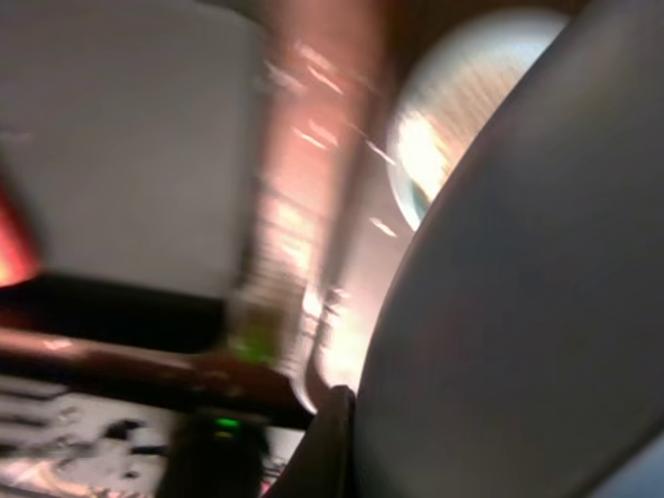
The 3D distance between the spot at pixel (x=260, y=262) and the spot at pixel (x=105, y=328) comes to one hundred five millimetres.
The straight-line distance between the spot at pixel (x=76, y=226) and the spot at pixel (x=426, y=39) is two hundred twenty millimetres.
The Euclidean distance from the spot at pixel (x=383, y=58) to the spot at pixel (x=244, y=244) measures one hundred thirty-one millimetres.
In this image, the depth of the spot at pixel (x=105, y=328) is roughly two hundred eighty-nine millimetres.
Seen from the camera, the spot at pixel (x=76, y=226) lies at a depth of two hundred sixty-seven millimetres.
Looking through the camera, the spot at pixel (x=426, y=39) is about two hundred thirty-three millimetres away.
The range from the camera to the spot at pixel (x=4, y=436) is two hundred ninety-one millimetres.
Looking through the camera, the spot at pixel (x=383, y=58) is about two hundred thirty-eight millimetres away.
